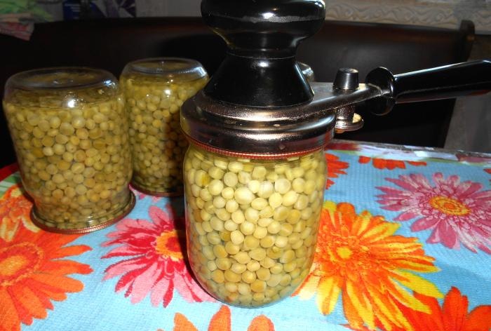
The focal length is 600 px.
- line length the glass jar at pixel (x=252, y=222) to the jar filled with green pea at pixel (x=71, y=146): 16.0 centimetres.
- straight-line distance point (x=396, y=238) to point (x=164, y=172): 20.0 centimetres.
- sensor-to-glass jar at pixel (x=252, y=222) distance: 36.3 centimetres.
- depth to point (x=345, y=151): 62.2 centimetres.
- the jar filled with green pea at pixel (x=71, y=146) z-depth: 44.0 centimetres.
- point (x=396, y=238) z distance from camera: 47.3 centimetres.
